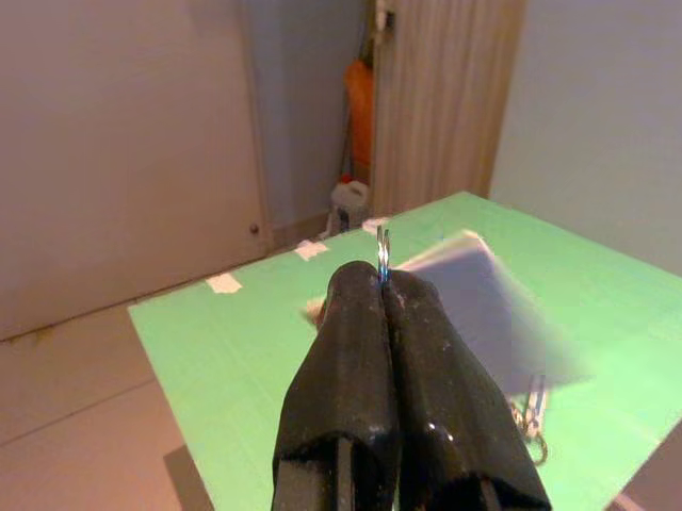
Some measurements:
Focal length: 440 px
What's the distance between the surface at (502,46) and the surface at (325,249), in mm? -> approx. 535 mm
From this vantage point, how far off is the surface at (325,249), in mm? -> approx. 633 mm
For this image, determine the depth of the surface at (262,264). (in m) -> approx. 0.599 m
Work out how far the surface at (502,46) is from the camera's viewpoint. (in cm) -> approx. 80.9 cm
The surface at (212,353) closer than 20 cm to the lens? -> no
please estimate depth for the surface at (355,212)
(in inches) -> approx. 52.4 in
